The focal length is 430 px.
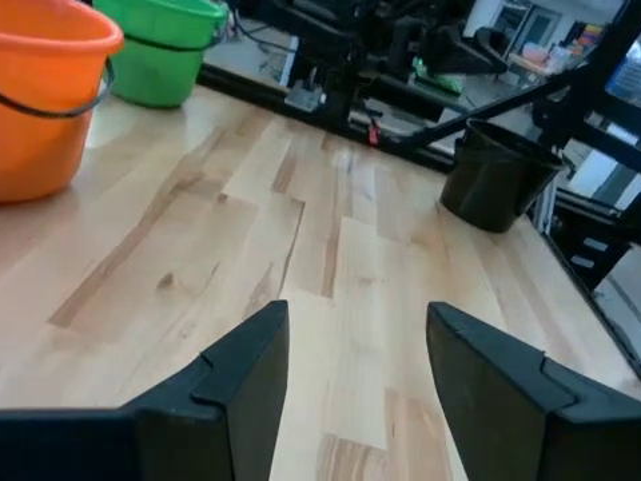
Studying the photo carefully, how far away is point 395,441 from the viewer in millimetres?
272

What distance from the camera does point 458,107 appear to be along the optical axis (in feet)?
3.386

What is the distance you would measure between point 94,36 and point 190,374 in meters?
0.372

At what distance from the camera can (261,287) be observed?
35.1 centimetres

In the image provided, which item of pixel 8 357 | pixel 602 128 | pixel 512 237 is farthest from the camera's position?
pixel 602 128

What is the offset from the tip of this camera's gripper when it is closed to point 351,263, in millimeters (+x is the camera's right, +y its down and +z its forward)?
(21, 3, 315)

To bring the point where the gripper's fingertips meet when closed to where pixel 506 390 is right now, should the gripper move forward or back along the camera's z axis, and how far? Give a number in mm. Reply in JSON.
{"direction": "back", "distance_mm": 40}

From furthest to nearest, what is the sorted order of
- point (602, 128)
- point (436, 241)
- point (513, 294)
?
point (602, 128) > point (436, 241) > point (513, 294)

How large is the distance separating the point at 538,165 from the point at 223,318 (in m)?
0.443

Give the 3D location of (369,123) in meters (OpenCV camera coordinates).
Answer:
(0.086, -0.207, 0.770)

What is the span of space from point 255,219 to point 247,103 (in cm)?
35.8

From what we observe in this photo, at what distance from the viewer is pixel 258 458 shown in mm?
75

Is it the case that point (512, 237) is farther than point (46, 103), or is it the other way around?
point (512, 237)

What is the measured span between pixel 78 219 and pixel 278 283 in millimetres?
169

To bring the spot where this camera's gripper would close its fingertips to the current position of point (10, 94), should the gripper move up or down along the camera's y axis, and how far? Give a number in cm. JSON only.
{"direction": "up", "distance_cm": 10.9}

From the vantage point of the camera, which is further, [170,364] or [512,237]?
[512,237]

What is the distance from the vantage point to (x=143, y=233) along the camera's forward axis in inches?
14.10

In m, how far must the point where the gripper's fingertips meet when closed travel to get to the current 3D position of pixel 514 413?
0.047

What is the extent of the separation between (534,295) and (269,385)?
489 mm

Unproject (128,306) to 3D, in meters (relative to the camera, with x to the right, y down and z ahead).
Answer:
(-0.129, 0.045, 0.290)

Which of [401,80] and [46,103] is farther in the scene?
[401,80]

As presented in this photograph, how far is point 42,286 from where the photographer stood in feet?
0.918

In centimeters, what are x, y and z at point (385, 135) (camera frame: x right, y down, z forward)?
(11.2, -18.1, 74.9)

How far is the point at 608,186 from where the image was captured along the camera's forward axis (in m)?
2.288

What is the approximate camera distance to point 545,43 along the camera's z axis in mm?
4179

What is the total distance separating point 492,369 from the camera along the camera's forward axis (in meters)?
0.074

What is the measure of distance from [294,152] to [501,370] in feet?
1.840
